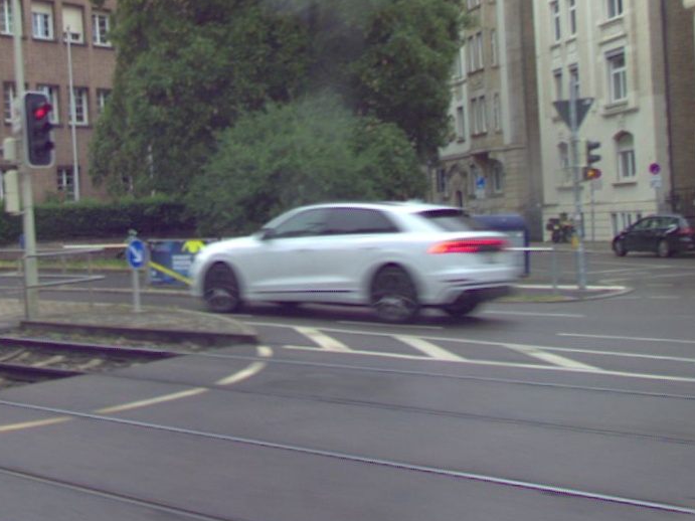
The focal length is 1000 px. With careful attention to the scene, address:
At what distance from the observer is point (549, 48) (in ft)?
176

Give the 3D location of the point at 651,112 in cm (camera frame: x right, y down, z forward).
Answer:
(1234, -610, 4585)

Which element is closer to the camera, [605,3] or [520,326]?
[520,326]

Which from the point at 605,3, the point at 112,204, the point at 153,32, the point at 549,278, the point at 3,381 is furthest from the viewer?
the point at 605,3

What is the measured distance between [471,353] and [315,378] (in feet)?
6.85

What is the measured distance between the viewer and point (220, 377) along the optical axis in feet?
29.6

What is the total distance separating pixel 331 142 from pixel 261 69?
3170mm

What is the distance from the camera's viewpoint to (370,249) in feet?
45.8

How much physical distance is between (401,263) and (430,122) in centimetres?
1258

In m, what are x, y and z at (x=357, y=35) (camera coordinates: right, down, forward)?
(0.20, -5.45, 25.54)

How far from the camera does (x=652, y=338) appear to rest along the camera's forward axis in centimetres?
1169

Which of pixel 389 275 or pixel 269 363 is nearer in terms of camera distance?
pixel 269 363

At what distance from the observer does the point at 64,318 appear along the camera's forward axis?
1312 cm

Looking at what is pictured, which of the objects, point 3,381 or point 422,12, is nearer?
point 3,381

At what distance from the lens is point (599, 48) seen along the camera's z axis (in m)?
48.8

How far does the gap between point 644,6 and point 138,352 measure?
128 feet

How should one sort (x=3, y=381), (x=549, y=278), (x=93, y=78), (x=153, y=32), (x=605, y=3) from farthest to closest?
(x=605, y=3) > (x=93, y=78) > (x=153, y=32) > (x=549, y=278) > (x=3, y=381)

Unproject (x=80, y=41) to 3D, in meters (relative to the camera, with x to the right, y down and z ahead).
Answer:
(-11.15, -8.99, 41.02)

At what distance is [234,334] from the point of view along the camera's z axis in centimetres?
1154

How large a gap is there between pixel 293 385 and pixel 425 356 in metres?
1.97

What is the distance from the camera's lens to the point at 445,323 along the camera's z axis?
1330cm

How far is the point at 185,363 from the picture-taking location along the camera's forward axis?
32.2 ft

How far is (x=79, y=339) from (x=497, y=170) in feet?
168
